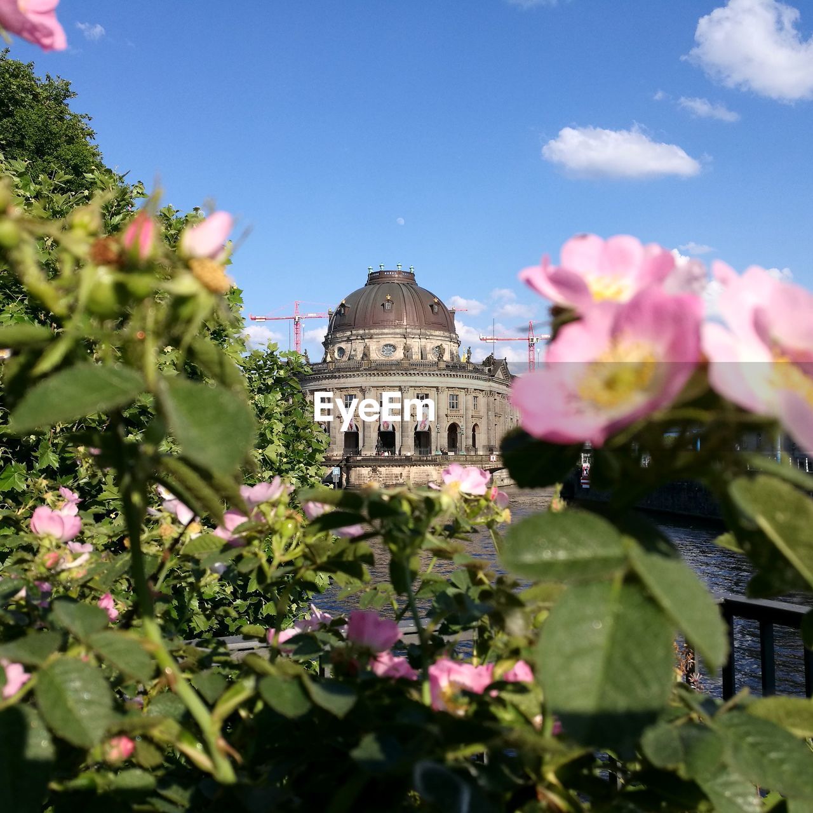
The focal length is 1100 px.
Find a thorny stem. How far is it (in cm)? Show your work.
Location: (153, 627)
Opposite edges: (121, 444), (218, 780)
Apparent size = sqrt((218 - 121)^2 + (780 - 444)^2) = 350 px
Physical size: about 9.3 cm
Depth = focal length * physical size / apparent size = 1100 * 9.3 / 350 = 29.2 cm
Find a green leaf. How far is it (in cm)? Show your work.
Location: (606, 662)
Opposite edges: (606, 582), (606, 745)
Apparent size = 745 - 582 = 163 px
Physical size: about 4.3 cm
Depth = focal length * physical size / apparent size = 1100 * 4.3 / 163 = 29.0 cm
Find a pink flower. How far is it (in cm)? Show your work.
Location: (612, 368)
Opposite edges: (523, 426), (702, 307)
Apparent size = sqrt((702 - 523)^2 + (426 - 307)^2) = 215 px
Physical size: about 5.7 cm
Depth = focal length * physical size / apparent size = 1100 * 5.7 / 215 = 29.2 cm
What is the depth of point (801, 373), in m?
0.289
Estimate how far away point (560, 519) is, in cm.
29.0
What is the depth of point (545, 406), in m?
0.289
